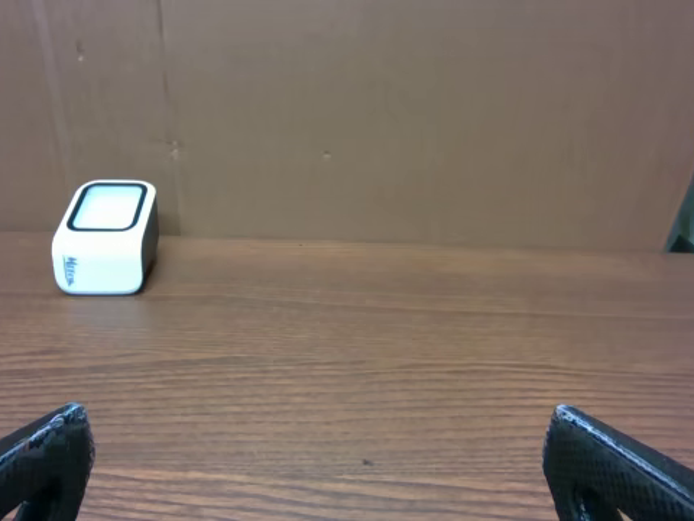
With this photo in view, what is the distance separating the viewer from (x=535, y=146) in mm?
605

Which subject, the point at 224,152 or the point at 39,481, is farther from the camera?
the point at 224,152

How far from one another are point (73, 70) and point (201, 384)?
0.420 metres

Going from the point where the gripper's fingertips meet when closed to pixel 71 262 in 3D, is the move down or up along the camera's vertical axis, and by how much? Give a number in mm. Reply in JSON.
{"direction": "up", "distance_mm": 32}

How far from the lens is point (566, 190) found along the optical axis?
633 mm

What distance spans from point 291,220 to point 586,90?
395mm

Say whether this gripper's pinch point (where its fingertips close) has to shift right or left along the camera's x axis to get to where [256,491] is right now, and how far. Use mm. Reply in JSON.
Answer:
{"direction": "left", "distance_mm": 49}

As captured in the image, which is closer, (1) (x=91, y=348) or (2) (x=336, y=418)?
(2) (x=336, y=418)

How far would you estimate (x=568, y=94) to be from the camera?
0.578 meters

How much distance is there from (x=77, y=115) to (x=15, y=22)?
0.375ft

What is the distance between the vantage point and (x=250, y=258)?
580 mm

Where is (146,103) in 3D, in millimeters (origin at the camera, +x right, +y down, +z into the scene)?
(-244, -191, 554)

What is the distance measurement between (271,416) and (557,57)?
0.510m

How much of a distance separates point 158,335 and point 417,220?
0.366 meters

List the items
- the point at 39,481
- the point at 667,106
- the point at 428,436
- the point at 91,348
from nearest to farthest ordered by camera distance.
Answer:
the point at 39,481
the point at 428,436
the point at 91,348
the point at 667,106

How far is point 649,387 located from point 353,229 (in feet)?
1.210

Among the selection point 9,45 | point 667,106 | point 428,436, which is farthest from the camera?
point 667,106

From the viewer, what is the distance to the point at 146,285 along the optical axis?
1.640 feet

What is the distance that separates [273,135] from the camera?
1.900 feet

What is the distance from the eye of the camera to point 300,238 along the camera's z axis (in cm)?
64.1

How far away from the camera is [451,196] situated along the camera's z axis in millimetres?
627

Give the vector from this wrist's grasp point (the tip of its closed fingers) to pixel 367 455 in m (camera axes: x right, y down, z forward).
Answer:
(0.020, 0.097, 0.223)

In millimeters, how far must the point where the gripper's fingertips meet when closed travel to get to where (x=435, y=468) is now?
249

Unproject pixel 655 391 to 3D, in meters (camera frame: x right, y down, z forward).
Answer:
(0.254, 0.108, 0.402)

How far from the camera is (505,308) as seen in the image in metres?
0.506

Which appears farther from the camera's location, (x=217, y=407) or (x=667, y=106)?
(x=667, y=106)

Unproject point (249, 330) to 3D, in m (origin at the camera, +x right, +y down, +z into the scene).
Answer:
(-0.093, 0.066, 0.440)
